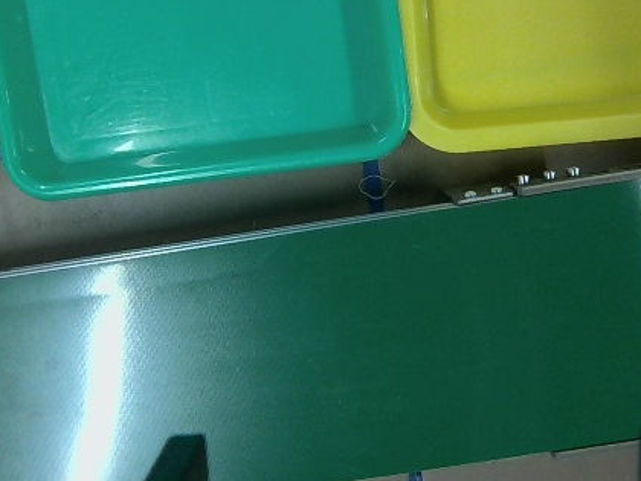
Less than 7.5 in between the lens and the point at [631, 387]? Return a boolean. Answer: False
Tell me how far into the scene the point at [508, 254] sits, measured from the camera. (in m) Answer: It's 0.391 m away.
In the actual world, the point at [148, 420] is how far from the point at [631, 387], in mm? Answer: Around 276 mm, point to point.
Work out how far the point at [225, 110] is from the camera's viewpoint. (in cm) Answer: That's 45.0 cm.
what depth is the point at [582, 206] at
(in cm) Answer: Its depth is about 38.4 cm.
